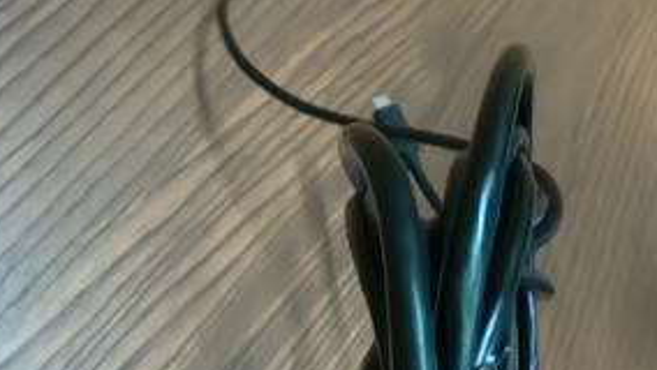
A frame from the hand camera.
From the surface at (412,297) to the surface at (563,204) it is 39.6cm.
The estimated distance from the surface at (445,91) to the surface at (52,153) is 22.3cm.
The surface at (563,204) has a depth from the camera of 46.0cm.
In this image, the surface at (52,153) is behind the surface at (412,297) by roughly 22.3cm.
